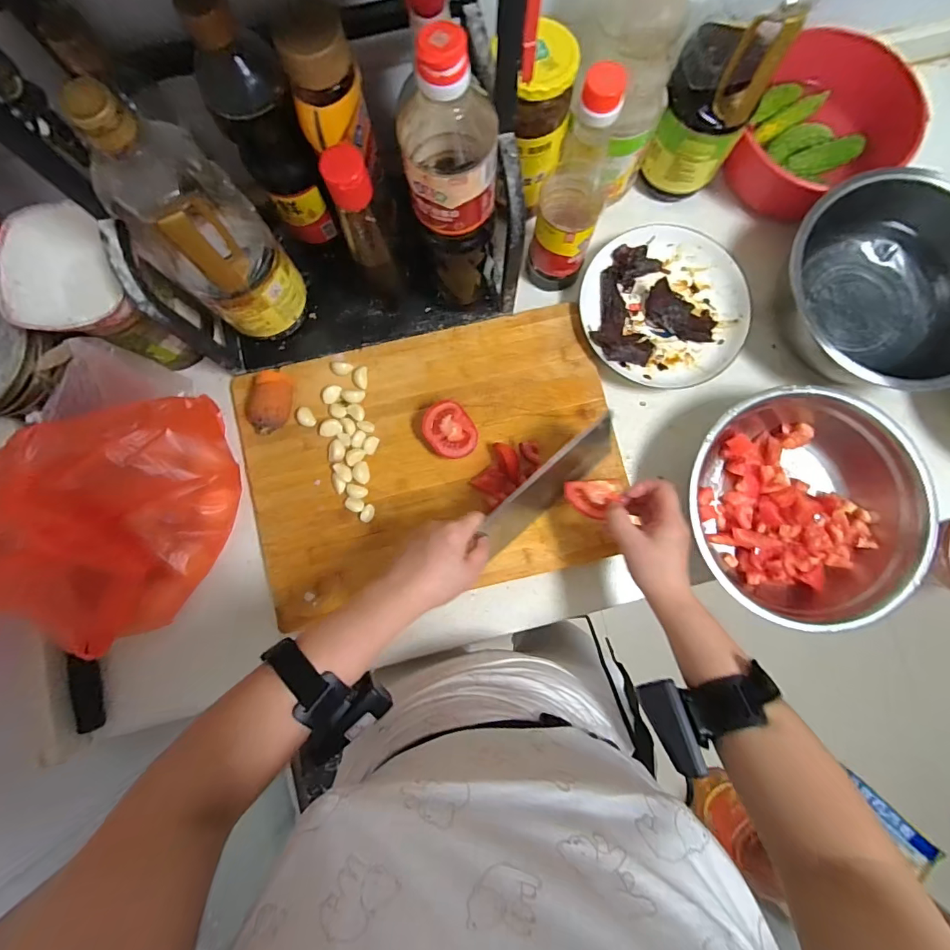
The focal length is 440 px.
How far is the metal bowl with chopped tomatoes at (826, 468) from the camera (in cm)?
49.3
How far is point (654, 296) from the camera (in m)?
0.524
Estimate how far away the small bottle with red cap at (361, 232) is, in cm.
43.7
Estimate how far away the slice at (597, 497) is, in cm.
45.3
